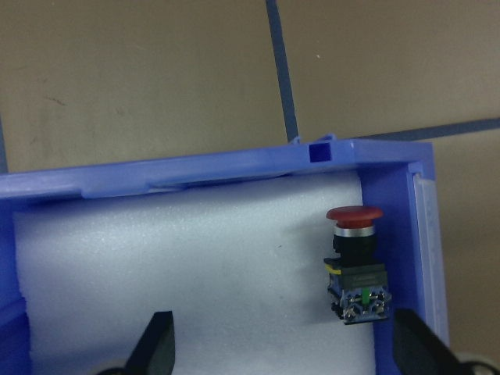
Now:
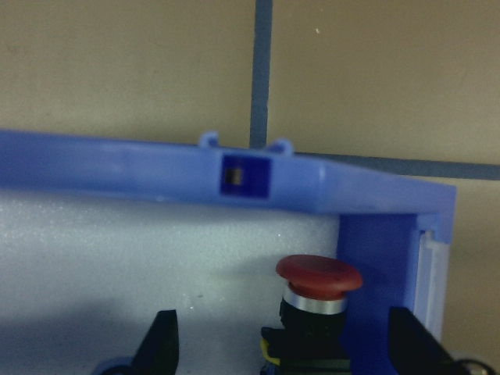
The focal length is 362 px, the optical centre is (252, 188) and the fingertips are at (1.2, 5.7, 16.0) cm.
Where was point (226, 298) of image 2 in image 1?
[296, 245]
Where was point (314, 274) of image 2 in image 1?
[352, 212]
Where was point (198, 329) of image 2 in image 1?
[282, 268]
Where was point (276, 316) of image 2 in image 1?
[331, 251]
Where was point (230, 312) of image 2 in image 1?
[300, 254]
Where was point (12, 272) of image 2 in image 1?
[160, 252]
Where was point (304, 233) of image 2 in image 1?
[338, 193]
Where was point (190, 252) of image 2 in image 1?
[267, 219]
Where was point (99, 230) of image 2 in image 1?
[208, 215]
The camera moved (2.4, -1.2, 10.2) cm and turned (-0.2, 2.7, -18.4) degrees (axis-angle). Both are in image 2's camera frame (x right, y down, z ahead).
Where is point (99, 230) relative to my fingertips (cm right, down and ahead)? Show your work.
In image 1: (208, 215)
Lens distortion: small
Corrected for the turn = (208, 215) rotated by (0.2, -2.7, 18.4) degrees = (185, 196)
Parallax in x = 185 - 99 = 86 px
Pixels from centre = 185 - 252 = -67 px
Depth = (focal length × move right - pixels from centre × move ahead) / parallax = (362 × 2.4 - (-67) × 10.2) / 86 = (868.8 - (-683.4)) / 86 = 1552.2 / 86 = 18.0 cm
Right of the camera = (x - centre x) × depth / focal length = (99 - 252) × 18.0 / 362 = -7.6 cm
Down from the camera = (y - centre y) × depth / focal length = (230 - 188) × 18.0 / 362 = 2.1 cm
Offset = (right, down, depth) - fingertips = (-7.6, 2.1, 18.0) - (1.2, 5.7, 16.0) = (-8.8, -3.6, 2.0) cm
Between the fingers? no
